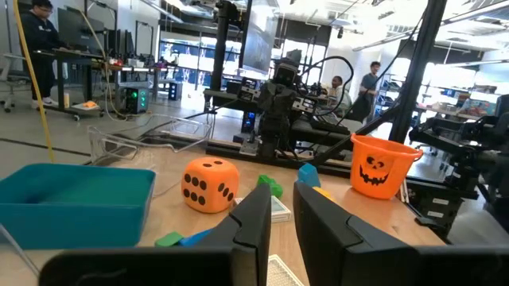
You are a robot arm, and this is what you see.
### What's the spacing between the jaw tips and the blue box near (75, 206)? In centimetres, please.
roughly 30.7 cm

### What's the spacing between the jaw tips and the die? In centimetres, please.
roughly 34.4 cm

